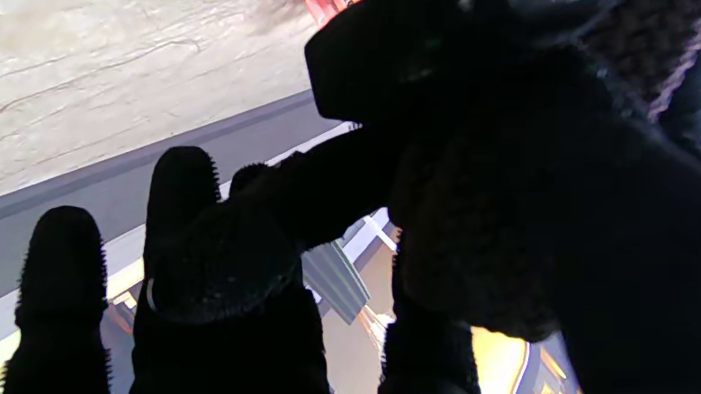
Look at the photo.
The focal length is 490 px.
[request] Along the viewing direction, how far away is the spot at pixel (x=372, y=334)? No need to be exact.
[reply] 0.70 m
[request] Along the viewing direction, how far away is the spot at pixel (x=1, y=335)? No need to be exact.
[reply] 0.35 m
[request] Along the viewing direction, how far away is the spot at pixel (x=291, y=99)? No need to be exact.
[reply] 0.90 m
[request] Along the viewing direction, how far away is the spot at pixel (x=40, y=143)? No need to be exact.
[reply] 0.36 m
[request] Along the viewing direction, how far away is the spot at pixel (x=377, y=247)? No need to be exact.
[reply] 0.84 m
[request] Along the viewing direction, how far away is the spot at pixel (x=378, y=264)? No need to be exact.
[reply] 0.81 m
